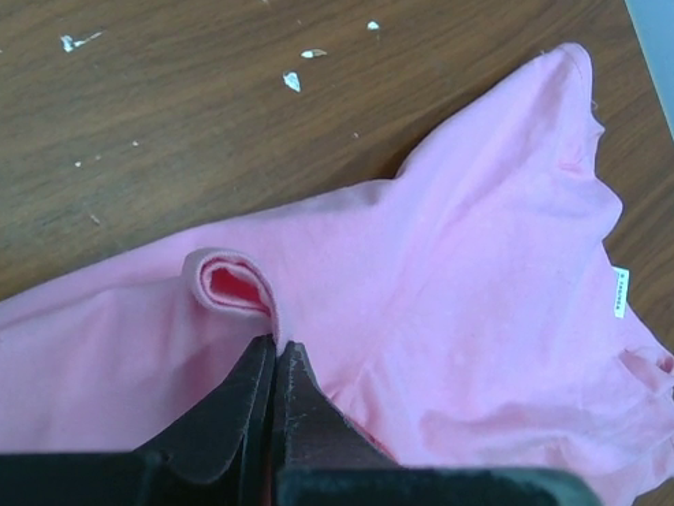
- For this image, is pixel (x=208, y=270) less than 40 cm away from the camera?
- yes
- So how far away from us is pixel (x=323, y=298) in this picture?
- 0.216 m
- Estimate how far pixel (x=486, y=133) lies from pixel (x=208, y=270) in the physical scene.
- 0.174 m
